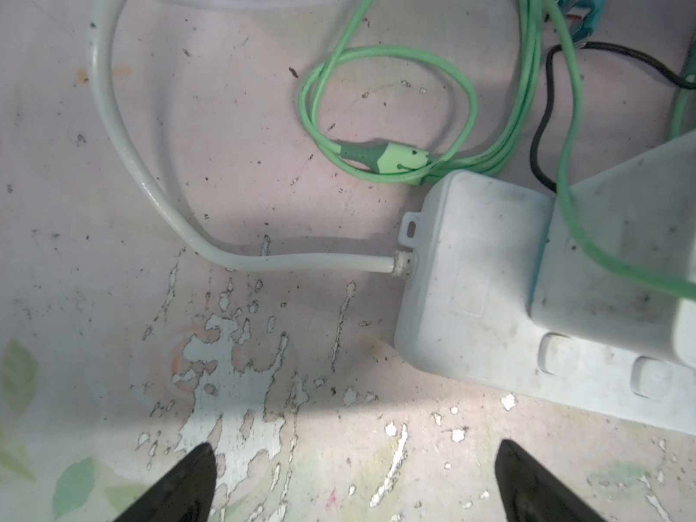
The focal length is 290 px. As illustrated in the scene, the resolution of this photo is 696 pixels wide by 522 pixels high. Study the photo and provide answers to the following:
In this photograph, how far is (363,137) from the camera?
14.9 cm

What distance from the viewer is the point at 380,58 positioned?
152mm

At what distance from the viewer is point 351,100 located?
0.491 ft

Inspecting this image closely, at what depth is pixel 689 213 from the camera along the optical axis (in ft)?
0.213

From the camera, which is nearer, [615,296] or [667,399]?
[615,296]

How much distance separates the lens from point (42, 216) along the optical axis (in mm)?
138

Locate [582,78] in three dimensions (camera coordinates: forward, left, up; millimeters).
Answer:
(157, -122, 88)

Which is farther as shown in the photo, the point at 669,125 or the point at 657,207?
the point at 669,125

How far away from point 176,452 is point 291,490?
5.6 cm

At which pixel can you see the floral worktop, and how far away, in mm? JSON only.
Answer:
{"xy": [82, 225], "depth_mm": 138}

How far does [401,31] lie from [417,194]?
76mm

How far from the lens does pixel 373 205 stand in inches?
5.75

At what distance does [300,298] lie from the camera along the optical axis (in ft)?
0.461

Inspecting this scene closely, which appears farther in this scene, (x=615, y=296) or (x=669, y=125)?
(x=669, y=125)

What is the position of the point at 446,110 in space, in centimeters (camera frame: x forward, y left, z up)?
(15.2, -4.9, 6.9)

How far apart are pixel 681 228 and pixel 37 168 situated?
0.757 feet

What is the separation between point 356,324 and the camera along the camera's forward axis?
0.462 feet

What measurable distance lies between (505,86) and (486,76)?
0.036 ft
